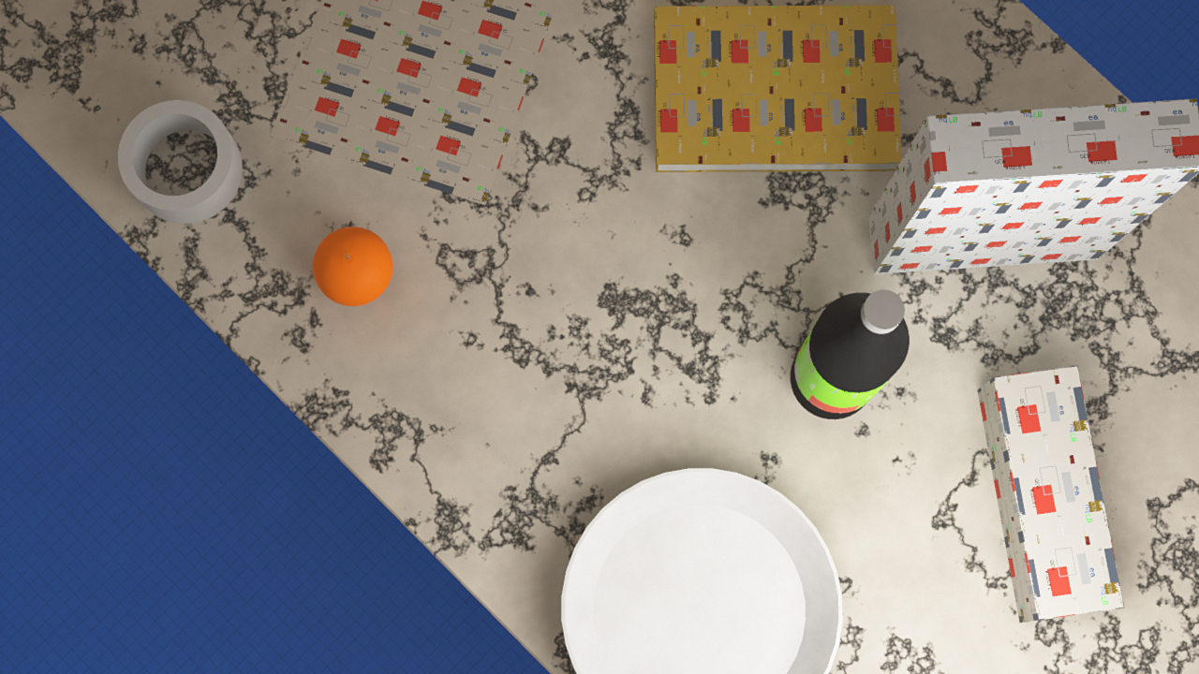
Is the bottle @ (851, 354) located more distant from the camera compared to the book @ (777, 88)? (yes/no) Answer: No
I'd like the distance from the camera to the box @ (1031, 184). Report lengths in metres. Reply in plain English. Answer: Relative to the camera, the box @ (1031, 184) sits at a depth of 1.38 metres.
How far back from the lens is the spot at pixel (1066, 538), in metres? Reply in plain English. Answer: Measured from the camera, the spot at pixel (1066, 538) is 1.54 metres away.
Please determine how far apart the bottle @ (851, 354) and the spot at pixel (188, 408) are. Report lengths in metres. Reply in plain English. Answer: The 3D distance between the bottle @ (851, 354) and the spot at pixel (188, 408) comes to 1.18 metres.
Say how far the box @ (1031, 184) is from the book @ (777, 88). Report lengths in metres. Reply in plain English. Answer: The straight-line distance between the box @ (1031, 184) and the book @ (777, 88) is 0.35 metres.
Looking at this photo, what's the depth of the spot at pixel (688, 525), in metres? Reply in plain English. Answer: The spot at pixel (688, 525) is at a depth of 1.61 metres.
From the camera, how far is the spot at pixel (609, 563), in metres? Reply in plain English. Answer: The depth of the spot at pixel (609, 563) is 1.60 metres.
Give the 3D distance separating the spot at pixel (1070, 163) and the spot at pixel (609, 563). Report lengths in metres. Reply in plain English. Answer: Going straight from the spot at pixel (1070, 163) to the spot at pixel (609, 563) covers 0.53 metres.
